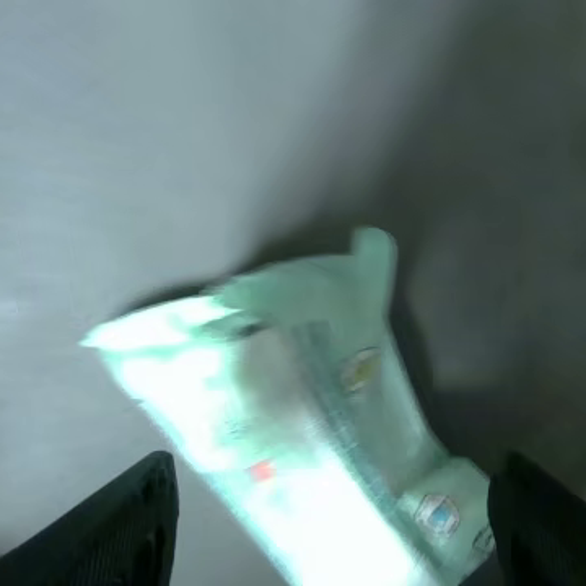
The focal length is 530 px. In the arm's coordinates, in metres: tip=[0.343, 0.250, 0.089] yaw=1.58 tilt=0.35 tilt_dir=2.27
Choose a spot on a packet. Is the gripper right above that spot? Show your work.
Packet: at (295, 432)
Where the gripper would land: (294, 409)
Gap right in the image ≈ 0.000 m
Gap up in the image ≈ -0.006 m
Image right, in the arm's axes = (cos(yaw), sin(yaw)) = (cos(1.58), sin(1.58)) = (-0.009, 1.000)
Image up, in the arm's axes = (-sin(yaw), cos(yaw)) = (-1.000, -0.009)
Move = gap right * image right + gap up * image up = 0.000 * (-0.009, 1.000) + (-0.006) * (-1.000, -0.009) = (0.006, 0.000) m
New position = tip + move = (0.343, 0.250) + (0.006, 0.000) = (0.349, 0.250) m
Length of the move = sqrt(0.006^2 + 0.000^2) = 0.006 m
Lined up (within 0.02 m)? 0.006 < 0.02, so yes
